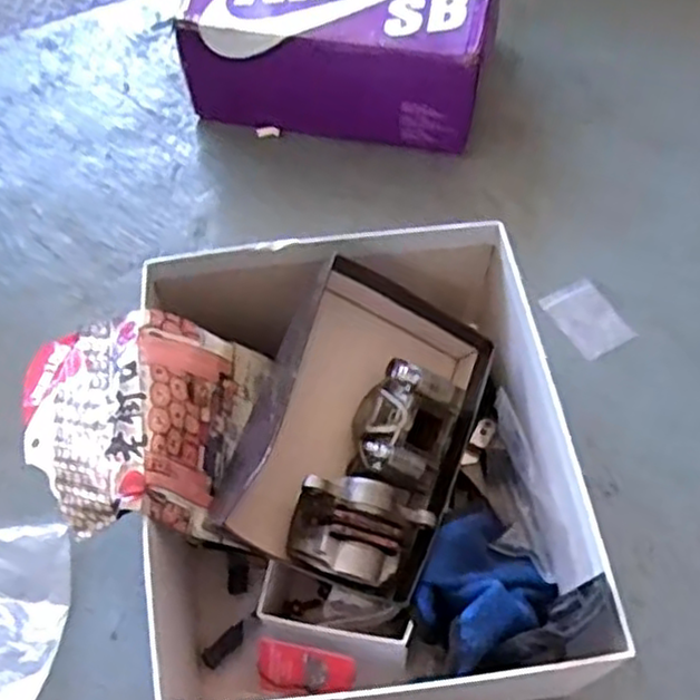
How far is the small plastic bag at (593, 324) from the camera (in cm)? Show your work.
Opposite edges: (559, 289), (613, 350)
True span: about 7.9 cm
Span in pixels = sqrt((613 - 559)^2 + (350 - 289)^2) = 81 px
Focal length: about 790 px
Depth = focal length * true span / span in pixels = 790 * 7.9 / 81 = 77.0 cm
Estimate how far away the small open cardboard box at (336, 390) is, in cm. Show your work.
Opposite edges: (413, 295), (303, 570)
True span: about 22.3 cm
Span in pixels = sqrt((413 - 303)^2 + (570 - 295)^2) = 296 px
Depth = focal length * true span / span in pixels = 790 * 22.3 / 296 = 59.5 cm
